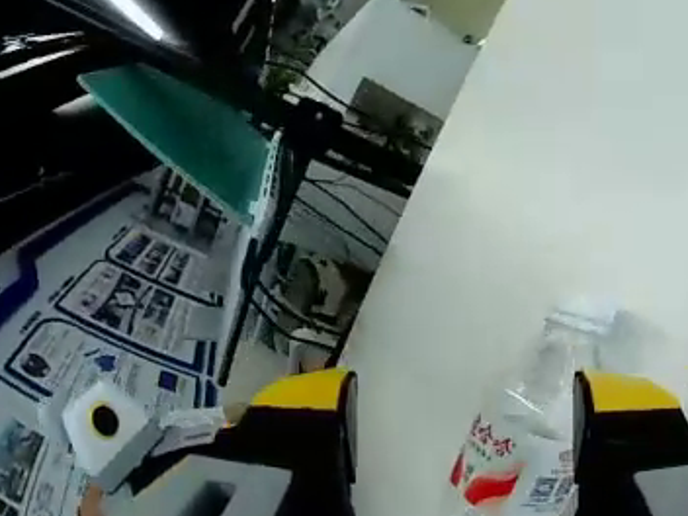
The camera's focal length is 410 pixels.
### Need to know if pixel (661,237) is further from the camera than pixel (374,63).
No.

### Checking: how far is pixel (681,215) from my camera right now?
15.1 cm.

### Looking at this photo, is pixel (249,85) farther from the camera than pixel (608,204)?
Yes.

